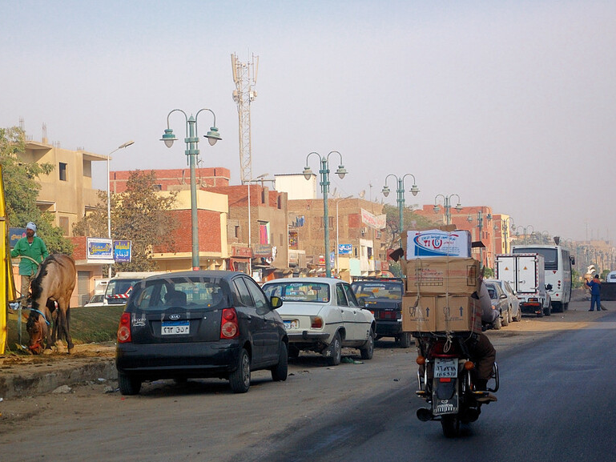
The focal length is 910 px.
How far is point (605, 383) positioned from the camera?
1272 centimetres

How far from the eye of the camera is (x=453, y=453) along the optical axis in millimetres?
7788

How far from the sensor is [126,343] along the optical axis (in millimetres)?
12045

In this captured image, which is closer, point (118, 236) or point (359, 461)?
point (359, 461)

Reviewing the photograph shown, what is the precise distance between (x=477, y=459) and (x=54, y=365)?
8127 mm

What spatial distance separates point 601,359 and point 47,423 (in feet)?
34.6

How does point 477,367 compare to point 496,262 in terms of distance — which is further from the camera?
point 496,262

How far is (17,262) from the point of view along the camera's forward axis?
5453 cm

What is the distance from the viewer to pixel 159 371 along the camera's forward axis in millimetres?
11963

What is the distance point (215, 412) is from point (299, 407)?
1.03 meters

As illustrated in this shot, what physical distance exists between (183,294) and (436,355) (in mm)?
4599

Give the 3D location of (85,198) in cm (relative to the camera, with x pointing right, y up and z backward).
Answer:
(-1608, 231, -6558)

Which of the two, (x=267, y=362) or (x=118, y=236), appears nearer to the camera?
(x=267, y=362)

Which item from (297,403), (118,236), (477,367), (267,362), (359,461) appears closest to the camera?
(359,461)

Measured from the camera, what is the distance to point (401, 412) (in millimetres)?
10372

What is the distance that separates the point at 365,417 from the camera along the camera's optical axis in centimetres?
1000

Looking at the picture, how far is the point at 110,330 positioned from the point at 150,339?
29.3 ft

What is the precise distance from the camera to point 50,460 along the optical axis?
7.79 m

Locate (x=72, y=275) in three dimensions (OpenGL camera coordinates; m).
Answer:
(-4.09, -0.77, -15.77)

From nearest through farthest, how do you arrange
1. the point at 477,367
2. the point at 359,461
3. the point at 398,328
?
the point at 359,461 → the point at 477,367 → the point at 398,328

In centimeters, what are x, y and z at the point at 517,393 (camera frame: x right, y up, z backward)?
(271, -210, -1178)

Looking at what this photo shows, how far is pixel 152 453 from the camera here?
8.02 meters

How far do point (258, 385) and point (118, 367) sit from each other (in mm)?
2361
